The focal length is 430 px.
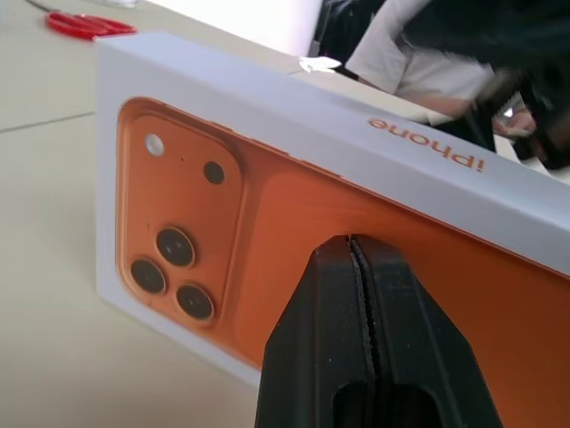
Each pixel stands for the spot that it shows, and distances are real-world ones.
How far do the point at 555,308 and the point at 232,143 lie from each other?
8.6cm

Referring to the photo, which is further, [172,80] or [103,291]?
[103,291]

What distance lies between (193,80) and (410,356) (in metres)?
0.087

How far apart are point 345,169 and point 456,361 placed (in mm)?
53

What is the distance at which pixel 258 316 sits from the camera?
0.130 m

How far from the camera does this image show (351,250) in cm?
9.4

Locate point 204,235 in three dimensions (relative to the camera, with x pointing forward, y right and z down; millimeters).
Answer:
(129, -24, 7)

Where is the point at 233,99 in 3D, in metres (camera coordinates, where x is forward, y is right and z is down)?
(0.110, -0.013, -0.029)

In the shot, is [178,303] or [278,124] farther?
[178,303]

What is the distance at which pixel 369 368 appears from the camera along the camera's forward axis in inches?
2.32

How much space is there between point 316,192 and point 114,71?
0.067 m

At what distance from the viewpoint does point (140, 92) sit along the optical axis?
4.77 inches

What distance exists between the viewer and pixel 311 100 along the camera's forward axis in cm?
11.9

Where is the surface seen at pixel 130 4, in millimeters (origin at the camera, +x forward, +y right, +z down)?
(638, -225, -307)

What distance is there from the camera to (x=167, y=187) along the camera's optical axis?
129 mm

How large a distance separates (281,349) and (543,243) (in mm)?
62

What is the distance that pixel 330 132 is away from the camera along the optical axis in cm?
10.2

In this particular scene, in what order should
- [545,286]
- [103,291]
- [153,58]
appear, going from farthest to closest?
[103,291]
[153,58]
[545,286]

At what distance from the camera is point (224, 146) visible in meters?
0.115

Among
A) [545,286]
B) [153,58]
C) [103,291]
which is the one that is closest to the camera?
[545,286]

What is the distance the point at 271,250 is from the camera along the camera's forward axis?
0.393ft

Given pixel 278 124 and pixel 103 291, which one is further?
pixel 103 291
